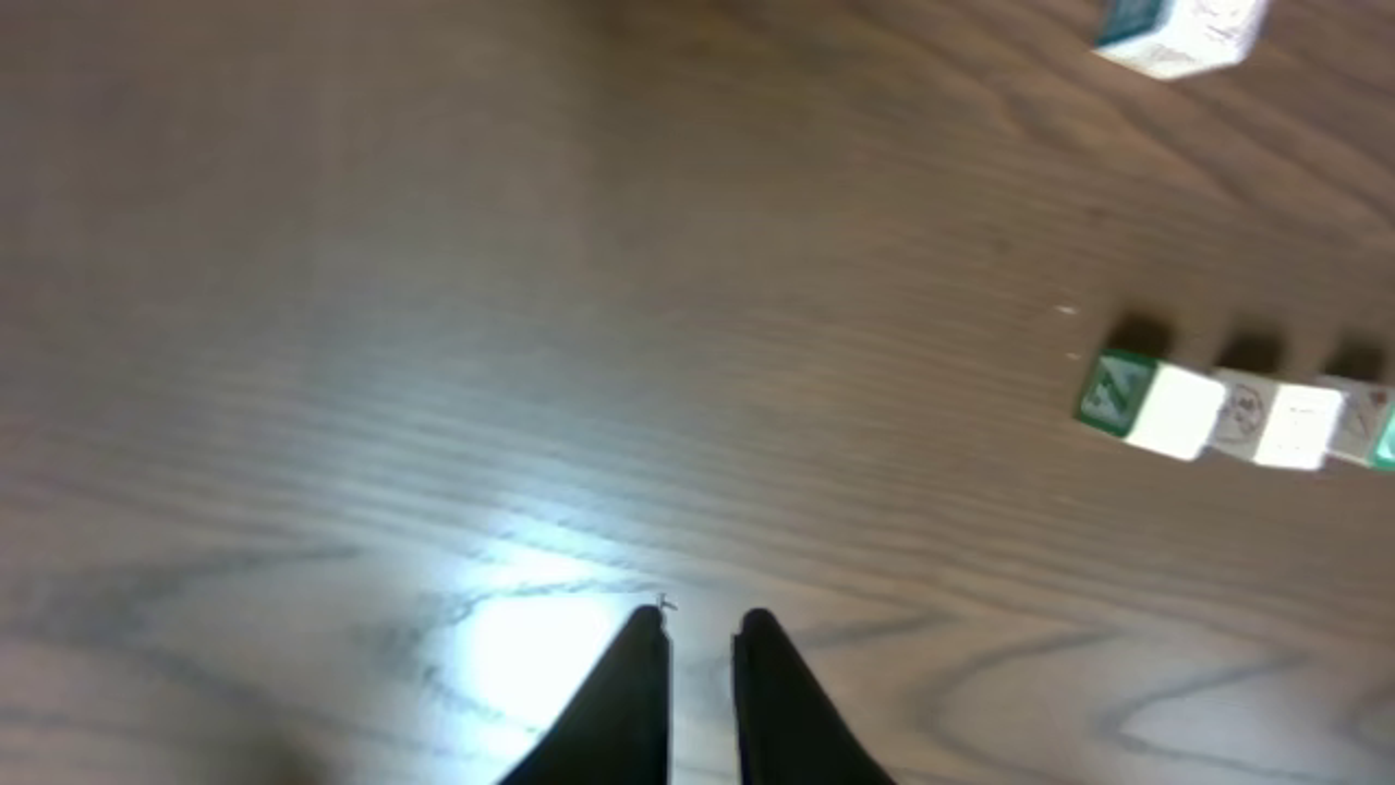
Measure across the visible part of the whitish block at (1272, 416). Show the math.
Physical size ≈ 3.1 cm
Opposite edges: (1263, 465), (1279, 382)
Size in pixels = √((1279 - 1263)² + (465 - 382)²) = 85 px
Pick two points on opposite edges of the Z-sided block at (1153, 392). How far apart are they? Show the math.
Physical size ≈ 3.0 cm
Opposite edges: (1136, 446), (1163, 363)
Size in pixels = √((1163 - 1136)² + (446 - 363)²) = 87 px
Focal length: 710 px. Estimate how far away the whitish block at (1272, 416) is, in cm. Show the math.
Distance = focal length × physical size / size in pixels = 710 × 3.1 / 85 = 25.9 cm
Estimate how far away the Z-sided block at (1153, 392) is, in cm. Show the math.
Distance = focal length × physical size / size in pixels = 710 × 3.0 / 87 = 24.5 cm
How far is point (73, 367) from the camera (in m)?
0.202
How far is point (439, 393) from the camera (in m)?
0.224
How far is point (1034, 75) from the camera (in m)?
0.236
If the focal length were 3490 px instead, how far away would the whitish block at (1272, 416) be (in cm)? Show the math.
Distance = focal length × physical size / size in pixels = 3490 × 3.1 / 85 = 127.3 cm
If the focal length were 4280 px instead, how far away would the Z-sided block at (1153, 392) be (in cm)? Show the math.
Distance = focal length × physical size / size in pixels = 4280 × 3.0 / 87 = 147.6 cm
